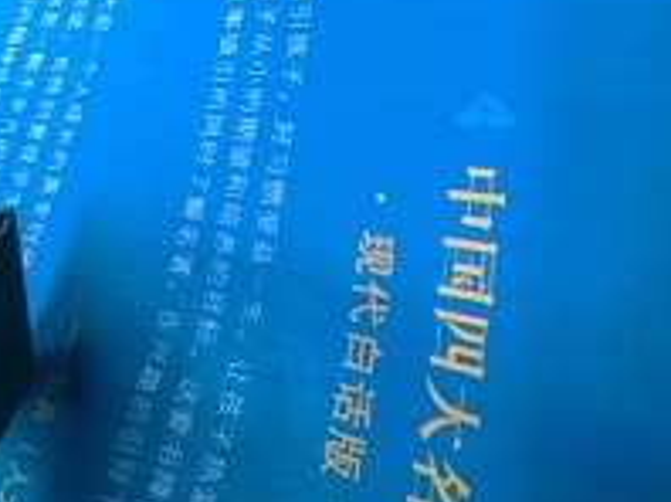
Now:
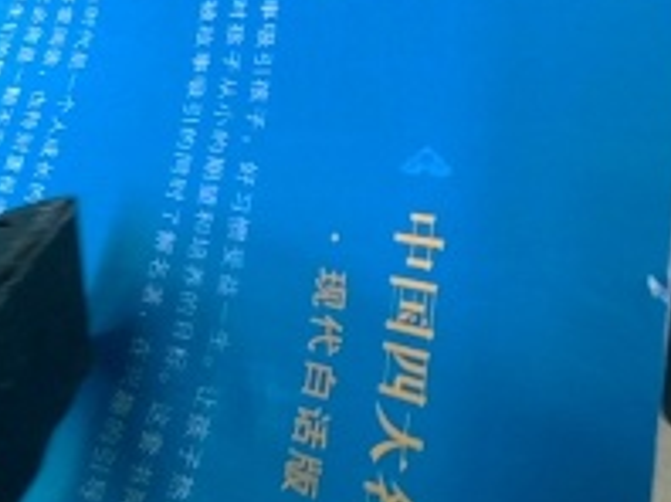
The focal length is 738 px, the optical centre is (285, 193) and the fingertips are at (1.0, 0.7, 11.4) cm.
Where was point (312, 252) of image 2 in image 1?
[355, 214]
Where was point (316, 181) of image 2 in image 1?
[354, 134]
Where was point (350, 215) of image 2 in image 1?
[398, 173]
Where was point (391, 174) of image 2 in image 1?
[443, 127]
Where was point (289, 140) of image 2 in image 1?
[330, 97]
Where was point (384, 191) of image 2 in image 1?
[435, 146]
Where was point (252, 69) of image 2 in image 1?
[289, 23]
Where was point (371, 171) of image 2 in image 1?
[420, 124]
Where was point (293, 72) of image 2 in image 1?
[334, 24]
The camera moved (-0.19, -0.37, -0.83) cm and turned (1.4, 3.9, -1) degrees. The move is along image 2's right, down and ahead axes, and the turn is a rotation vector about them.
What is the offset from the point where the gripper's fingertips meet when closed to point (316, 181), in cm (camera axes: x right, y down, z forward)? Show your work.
Same point in image 1: (354, 134)
Lens distortion: small
With the camera's turn undone = (354, 134) rotated by (-1.4, -3.9, 1) degrees = (304, 153)
Disparity in y = 153 - 181 = -28 px
Pixels from centre = 153 - 193 = -40 px
Depth = (focal length * move down - pixels from centre * move ahead) / disparity = (738 * (-0.37) - (-40) * (-0.83)) / (-28) = (-273.06 - 33.2) / (-28) = -306.26 / (-28) = 10.9 cm
Right of the camera = (x - centre x) * depth / focal length = (316 - 285) * 10.9 / 738 = 0.5 cm
Down from the camera = (y - centre y) * depth / focal length = (181 - 193) * 10.9 / 738 = -0.2 cm
From the fingertips = (right, down, depth) - fingertips = (0.5, -0.2, 10.9) - (1.0, 0.7, 11.4) = (-0.5, -0.9, -0.5) cm
Is that point where the fingertips would close? maybe
